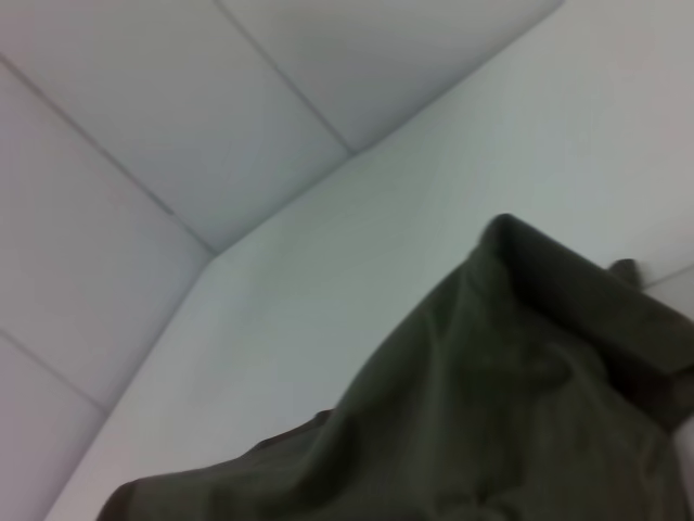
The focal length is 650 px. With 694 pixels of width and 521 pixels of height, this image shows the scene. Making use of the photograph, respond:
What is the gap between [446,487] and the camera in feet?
1.049

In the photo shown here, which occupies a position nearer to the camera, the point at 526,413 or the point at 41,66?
the point at 526,413

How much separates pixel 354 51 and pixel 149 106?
37.7 cm

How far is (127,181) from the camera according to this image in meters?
1.196

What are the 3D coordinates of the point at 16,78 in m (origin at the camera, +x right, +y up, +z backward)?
(-0.569, 0.312, -1.121)

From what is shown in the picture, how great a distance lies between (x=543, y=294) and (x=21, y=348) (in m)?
0.848

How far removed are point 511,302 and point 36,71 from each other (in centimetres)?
106.3

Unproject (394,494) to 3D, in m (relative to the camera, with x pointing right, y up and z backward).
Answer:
(0.022, -0.126, -0.360)

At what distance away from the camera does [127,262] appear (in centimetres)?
112.5

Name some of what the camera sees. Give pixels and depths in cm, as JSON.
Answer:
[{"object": "shirt", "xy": [511, 381], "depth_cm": 29.4}]

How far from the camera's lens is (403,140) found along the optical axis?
0.893 m

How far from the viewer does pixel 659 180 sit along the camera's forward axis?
0.414m

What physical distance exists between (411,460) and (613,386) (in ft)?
0.352

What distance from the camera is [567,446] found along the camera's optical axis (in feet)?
0.928

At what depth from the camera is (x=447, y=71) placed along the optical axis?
900 mm

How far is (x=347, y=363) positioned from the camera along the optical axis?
53.9 cm

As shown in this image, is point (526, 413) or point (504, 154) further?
point (504, 154)
